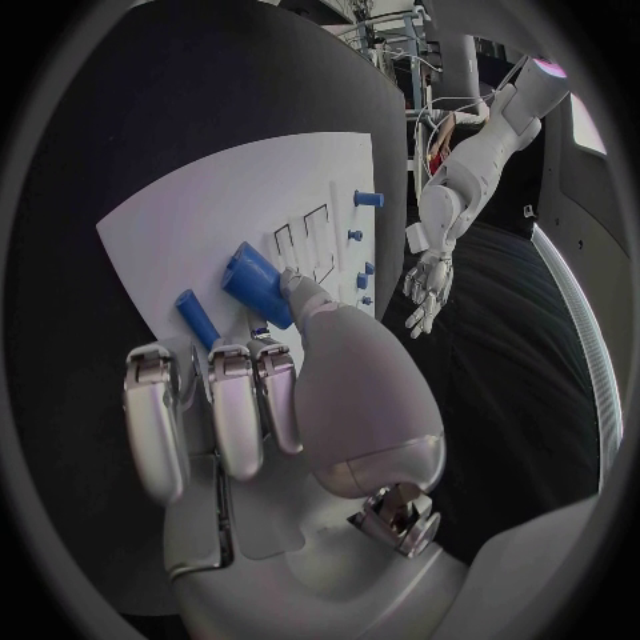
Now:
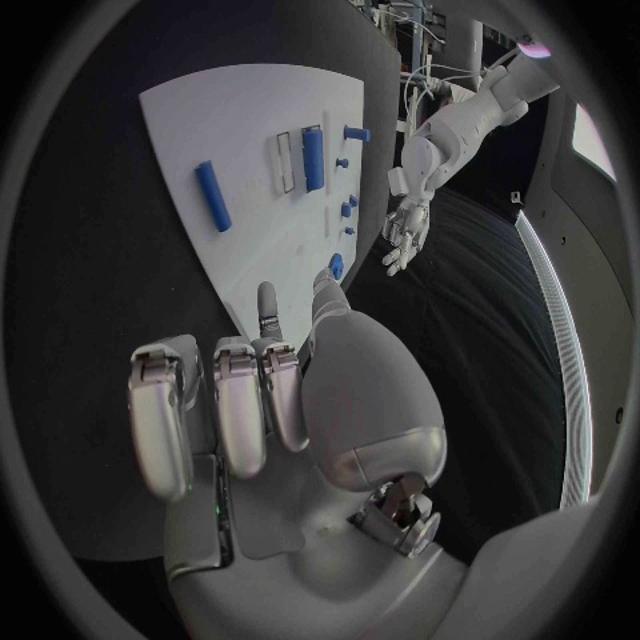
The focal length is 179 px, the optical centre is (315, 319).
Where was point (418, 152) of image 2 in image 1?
[436, 204]
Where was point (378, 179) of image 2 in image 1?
[392, 233]
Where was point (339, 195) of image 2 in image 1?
[353, 268]
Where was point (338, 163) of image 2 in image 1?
[350, 235]
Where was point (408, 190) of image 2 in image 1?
[429, 244]
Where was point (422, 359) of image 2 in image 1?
[449, 411]
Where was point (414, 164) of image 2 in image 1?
[433, 217]
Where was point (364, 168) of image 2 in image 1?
[378, 227]
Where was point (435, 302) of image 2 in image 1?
[459, 345]
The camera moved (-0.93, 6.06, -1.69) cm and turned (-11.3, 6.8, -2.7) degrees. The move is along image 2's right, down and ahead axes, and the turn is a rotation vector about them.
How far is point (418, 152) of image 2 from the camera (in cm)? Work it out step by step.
Same point in image 1: (436, 204)
Lens distortion: too large to triangulate
Depth ≈ 26.9 cm
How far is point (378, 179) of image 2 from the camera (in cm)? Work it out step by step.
Same point in image 1: (392, 233)
Lens distortion: too large to triangulate
Depth ≈ 49.1 cm
